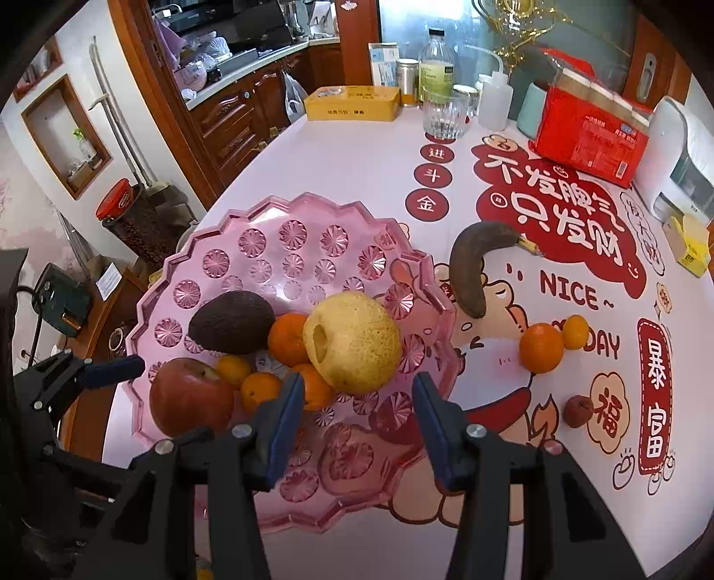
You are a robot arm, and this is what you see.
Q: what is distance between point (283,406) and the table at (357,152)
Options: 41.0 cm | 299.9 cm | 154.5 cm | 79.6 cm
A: 41.0 cm
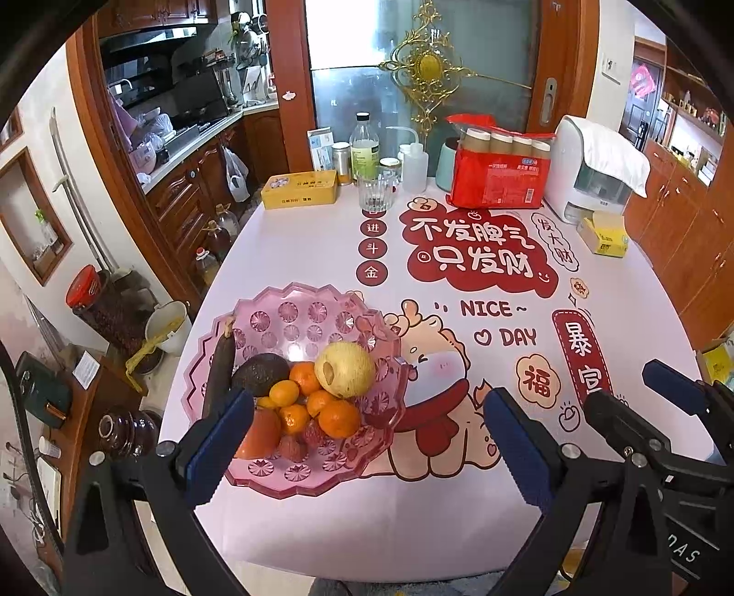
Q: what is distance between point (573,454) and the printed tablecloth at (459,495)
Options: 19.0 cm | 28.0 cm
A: 28.0 cm
